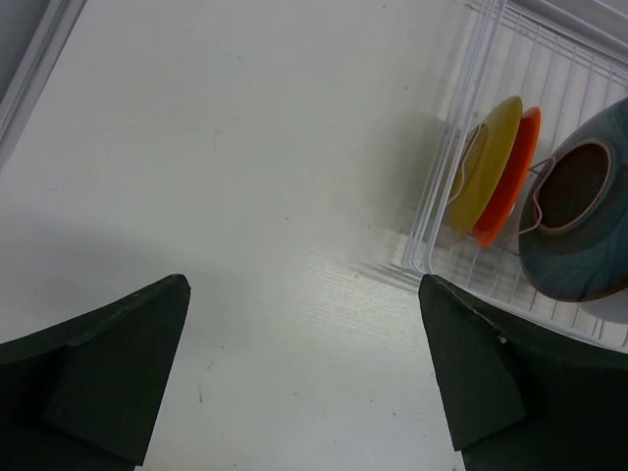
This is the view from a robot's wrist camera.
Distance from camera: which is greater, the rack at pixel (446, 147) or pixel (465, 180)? rack at pixel (446, 147)
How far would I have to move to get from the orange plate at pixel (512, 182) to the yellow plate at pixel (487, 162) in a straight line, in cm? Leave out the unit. 2.7
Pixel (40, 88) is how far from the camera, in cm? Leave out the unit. 39.1
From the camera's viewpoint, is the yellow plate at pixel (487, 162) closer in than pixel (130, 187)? yes
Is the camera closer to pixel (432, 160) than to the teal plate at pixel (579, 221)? no
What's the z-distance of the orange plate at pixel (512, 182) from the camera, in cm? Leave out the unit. 32.6
